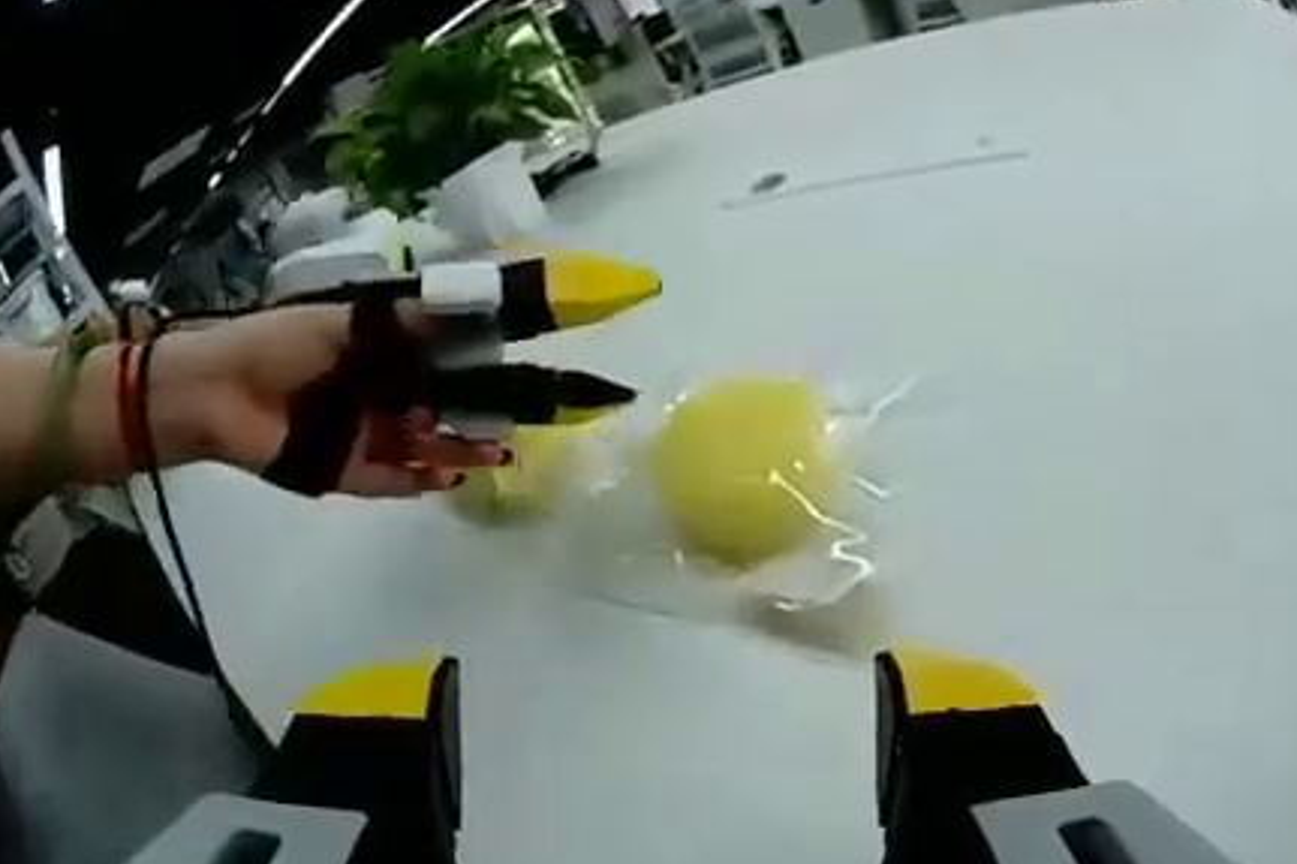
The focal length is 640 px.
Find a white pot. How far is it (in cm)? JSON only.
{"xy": [485, 206], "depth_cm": 83.7}
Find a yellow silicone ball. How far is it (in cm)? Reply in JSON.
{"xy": [744, 471], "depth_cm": 24.3}
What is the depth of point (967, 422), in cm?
25.7
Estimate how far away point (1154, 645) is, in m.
0.14
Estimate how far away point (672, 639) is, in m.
0.24
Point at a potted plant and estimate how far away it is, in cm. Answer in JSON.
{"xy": [437, 136], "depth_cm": 76.5}
